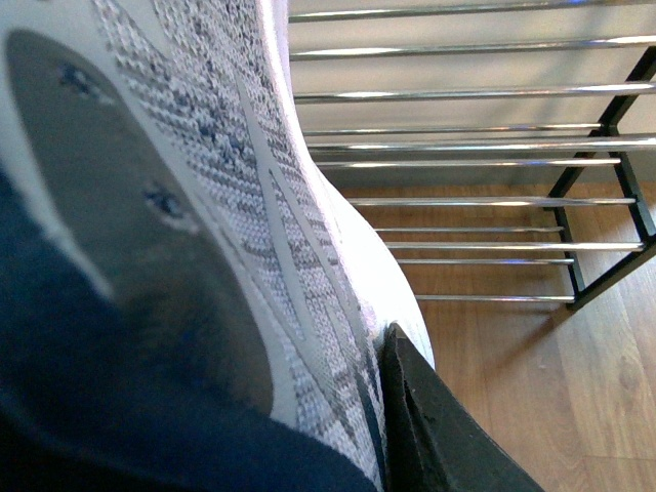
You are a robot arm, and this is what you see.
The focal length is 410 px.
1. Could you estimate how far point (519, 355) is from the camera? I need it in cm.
Somewhere near 61.3 cm.
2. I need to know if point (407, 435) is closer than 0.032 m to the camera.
Nope.
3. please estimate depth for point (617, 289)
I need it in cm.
64.5 cm or so.
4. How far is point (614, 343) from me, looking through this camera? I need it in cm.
Estimated at 61.1 cm.
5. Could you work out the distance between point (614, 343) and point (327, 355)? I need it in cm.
Looks like 70.5 cm.
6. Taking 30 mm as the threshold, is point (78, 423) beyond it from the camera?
Yep.
